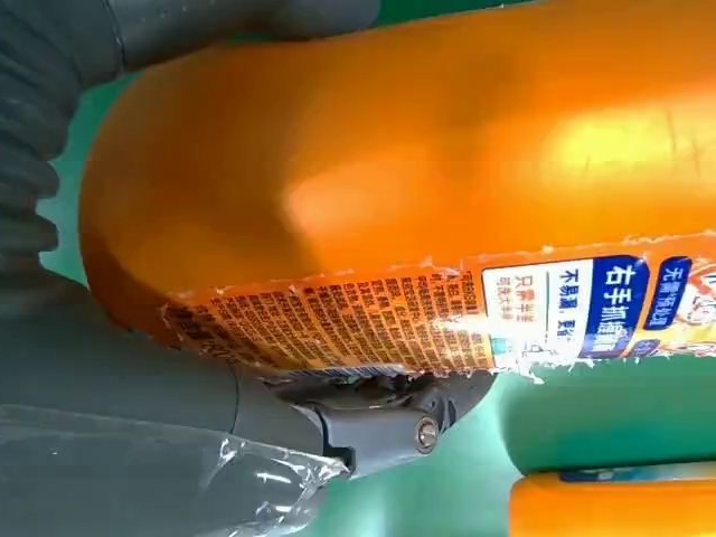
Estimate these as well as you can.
Looking at this photo, what's the depth of pixel [216, 197]?

8.9cm

What distance separates pixel [235, 188] from pixel [365, 144]?

2.5cm

From this vantage point, how far off is pixel [498, 143]?

7.5cm

